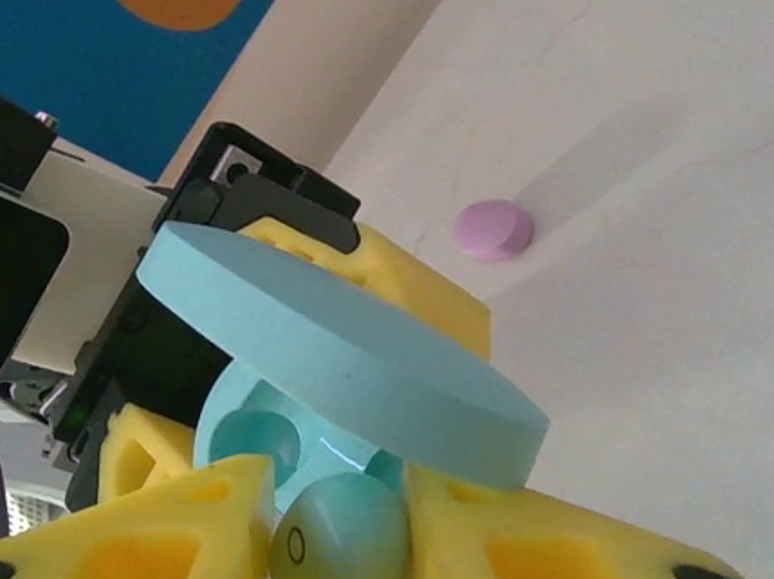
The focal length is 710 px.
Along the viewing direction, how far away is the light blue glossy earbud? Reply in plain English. Relative to the camera, the light blue glossy earbud sits at a depth of 8 centimetres.
